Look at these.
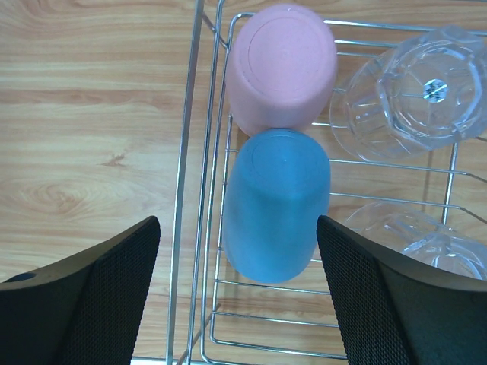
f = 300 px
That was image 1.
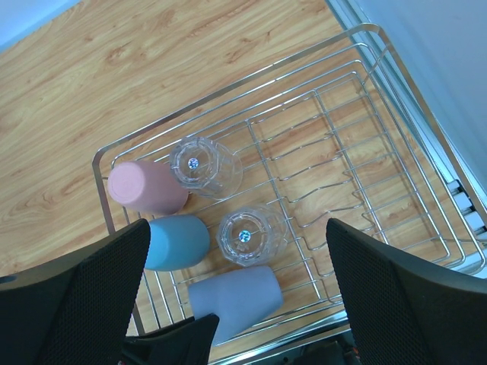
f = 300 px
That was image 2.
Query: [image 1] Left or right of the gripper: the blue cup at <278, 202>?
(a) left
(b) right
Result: b
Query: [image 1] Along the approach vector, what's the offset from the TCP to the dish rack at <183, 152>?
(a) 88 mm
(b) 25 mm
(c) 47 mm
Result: c
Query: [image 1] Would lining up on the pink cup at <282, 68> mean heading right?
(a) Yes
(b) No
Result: a
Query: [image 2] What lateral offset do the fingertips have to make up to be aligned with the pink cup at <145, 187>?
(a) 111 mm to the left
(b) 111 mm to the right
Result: a
